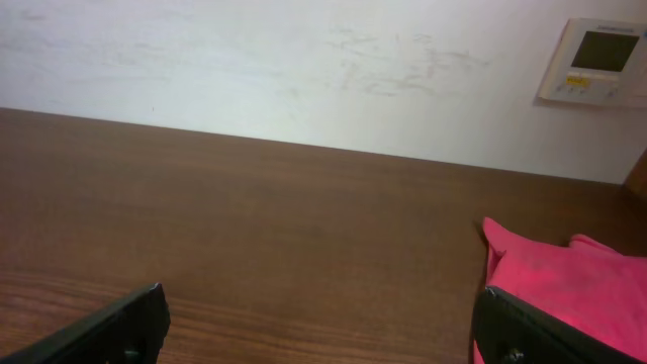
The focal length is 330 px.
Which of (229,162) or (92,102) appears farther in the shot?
(92,102)

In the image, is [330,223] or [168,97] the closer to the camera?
[330,223]

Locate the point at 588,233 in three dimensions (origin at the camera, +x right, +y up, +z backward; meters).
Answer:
(0.383, -0.074, -0.463)

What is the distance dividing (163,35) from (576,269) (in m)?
0.686

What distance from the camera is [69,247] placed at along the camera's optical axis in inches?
13.25

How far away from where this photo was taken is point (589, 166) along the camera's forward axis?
2.024 feet

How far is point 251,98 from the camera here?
59.6cm

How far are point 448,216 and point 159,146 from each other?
0.480 meters

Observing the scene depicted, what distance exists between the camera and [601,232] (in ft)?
1.539

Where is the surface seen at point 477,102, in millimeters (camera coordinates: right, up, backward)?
(276, 138, -573)

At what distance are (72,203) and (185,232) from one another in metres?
0.155

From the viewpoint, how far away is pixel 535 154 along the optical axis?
0.611 metres

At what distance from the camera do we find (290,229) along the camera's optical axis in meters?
0.401

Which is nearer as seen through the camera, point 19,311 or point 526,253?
point 19,311

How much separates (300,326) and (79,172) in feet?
1.303

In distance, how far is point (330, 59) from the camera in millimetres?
555

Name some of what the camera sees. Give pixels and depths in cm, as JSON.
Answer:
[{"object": "wall panel", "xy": [596, 61], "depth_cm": 52.0}]

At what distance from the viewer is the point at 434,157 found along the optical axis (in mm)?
628
